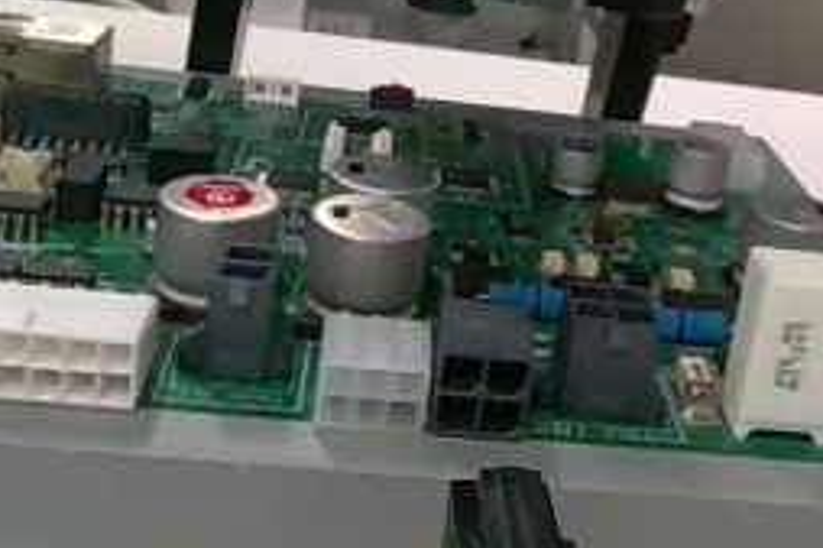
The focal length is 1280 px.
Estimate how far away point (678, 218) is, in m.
0.25
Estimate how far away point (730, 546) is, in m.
0.16
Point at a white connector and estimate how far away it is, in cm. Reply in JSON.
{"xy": [8, 342], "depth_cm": 15.8}
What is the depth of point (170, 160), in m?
0.23
